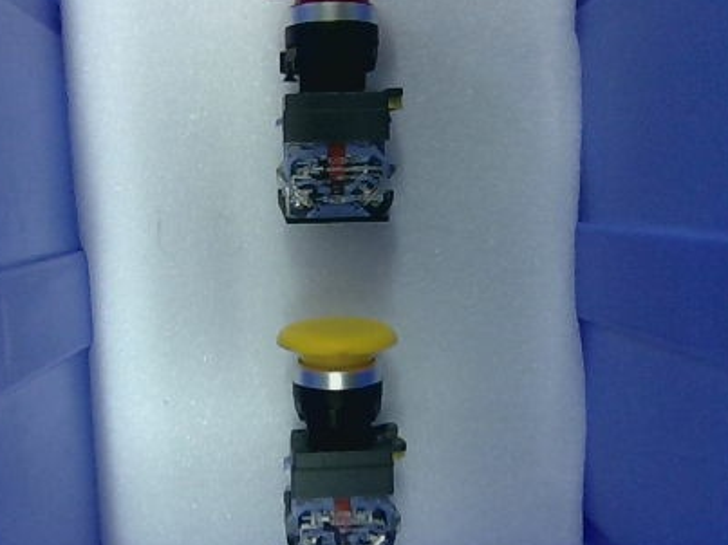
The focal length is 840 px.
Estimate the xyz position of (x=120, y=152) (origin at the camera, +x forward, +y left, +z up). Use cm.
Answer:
(27.8, 8.2, 4.0)

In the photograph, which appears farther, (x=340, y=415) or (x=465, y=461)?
(x=465, y=461)

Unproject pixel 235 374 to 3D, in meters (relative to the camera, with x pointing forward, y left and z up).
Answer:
(0.288, 0.045, -0.036)

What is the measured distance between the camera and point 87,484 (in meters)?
0.274

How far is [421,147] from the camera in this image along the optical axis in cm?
28.8

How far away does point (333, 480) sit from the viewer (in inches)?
10.35

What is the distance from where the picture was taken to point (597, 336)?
0.285 metres

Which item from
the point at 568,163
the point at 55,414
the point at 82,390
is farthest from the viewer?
the point at 568,163

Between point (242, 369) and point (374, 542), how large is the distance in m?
0.073

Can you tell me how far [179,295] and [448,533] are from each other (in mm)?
127

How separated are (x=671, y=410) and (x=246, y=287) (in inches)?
5.44

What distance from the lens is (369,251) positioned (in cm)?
29.0

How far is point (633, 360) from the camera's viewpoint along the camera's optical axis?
0.851 ft

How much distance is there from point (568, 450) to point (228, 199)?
148 millimetres

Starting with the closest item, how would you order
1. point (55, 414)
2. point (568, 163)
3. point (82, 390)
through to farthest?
1. point (55, 414)
2. point (82, 390)
3. point (568, 163)

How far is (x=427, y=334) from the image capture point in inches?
11.55

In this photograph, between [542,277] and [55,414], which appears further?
[542,277]

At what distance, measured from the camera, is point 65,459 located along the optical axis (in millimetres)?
251

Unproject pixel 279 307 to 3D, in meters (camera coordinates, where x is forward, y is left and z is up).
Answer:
(0.288, 0.029, -0.012)

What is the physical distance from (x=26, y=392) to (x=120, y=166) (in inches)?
3.57

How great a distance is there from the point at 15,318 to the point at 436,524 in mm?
163

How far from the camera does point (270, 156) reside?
0.284 m

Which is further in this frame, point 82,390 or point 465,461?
point 465,461
